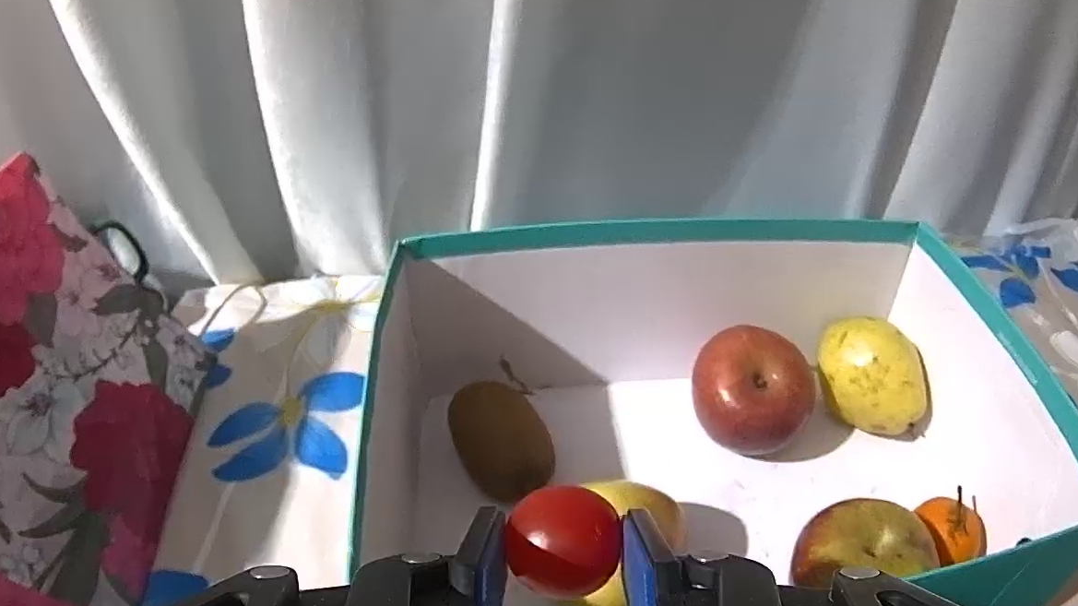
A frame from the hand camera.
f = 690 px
[request] Tap the red apple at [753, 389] on its left side, camera view. Does the red apple end up closer or farther, relative to the small red tomato at [564, 535]? Return JSON.
[reply] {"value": "farther"}
[request] Which side of the brown kiwi, left or right, should a spoon go if it must sit between the brown kiwi and the yellow pear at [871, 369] in the picture? Return JSON.
[reply] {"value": "right"}
[request] Is the red apple's pixel x-coordinate less than half the image width? Return JSON.
[reply] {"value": "no"}
[request] Suppose we store range-from-camera for the red apple and the small red tomato at [564, 535]. Which gets the minimum of the two ranges, the red apple or the small red tomato at [564, 535]? Return JSON.
[reply] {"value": "the small red tomato"}
[request] If the two vertical halves of the frame changed places, would the yellow pear be found to the left of the centre line? Return JSON.
[reply] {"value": "yes"}
